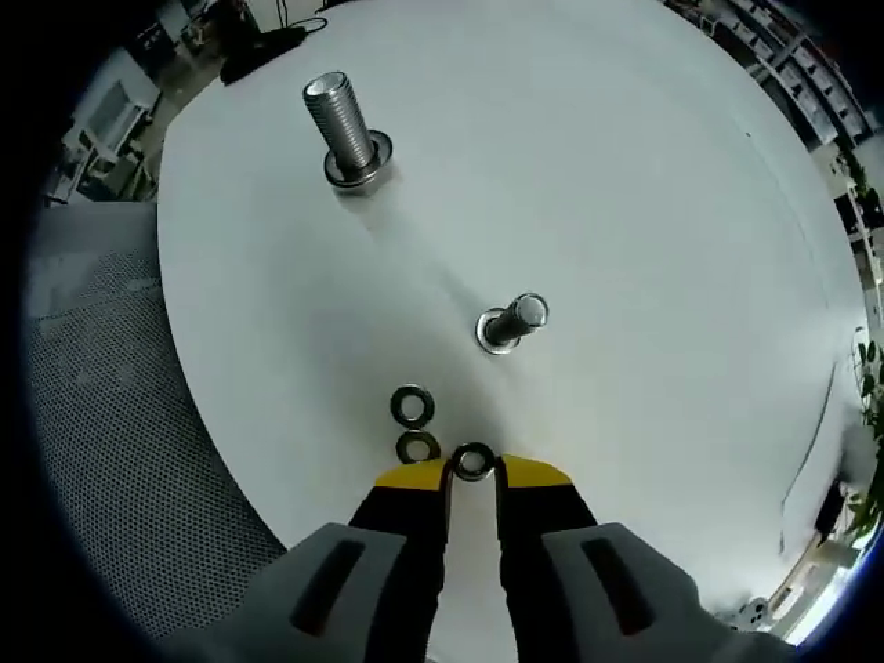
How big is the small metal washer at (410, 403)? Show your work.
Physical span ≈ 1.9 cm
Edges: (396, 390), (428, 421)
Apparent span = √((428 − 396)² + (421 − 390)²) = 45 px
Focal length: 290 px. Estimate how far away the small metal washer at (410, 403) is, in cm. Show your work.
Distance from the camera = focal length × physical span / apparent span = 290 × 1.9 / 45 = 12.2 cm
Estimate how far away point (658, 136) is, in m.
0.144
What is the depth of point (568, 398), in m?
0.124
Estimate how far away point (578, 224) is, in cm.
13.4
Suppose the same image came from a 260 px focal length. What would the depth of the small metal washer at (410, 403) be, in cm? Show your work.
Distance from the camera = focal length × physical span / apparent span = 260 × 1.9 / 45 = 11.0 cm
